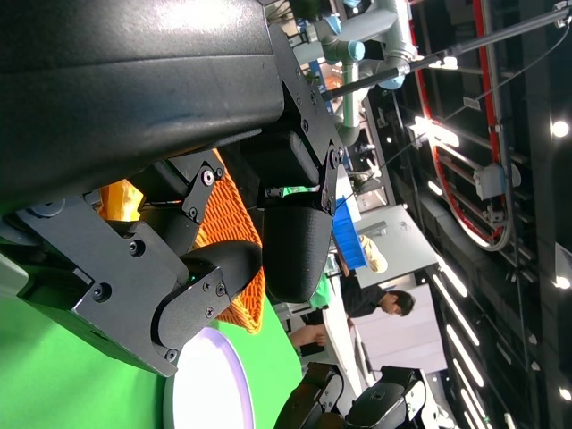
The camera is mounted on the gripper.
[request] Is the plate at pixel <210, 385> at a shallower depth than the basket at pixel <230, 214>?
[reply] yes
[request] Depth to the surface at <236, 335>, please. Use centimetres. Leave out the unit.
[reply] 59.3
[request] depth of the surface at <193, 382>
Use centimetres. Leave out the unit.
[reply] 41.6
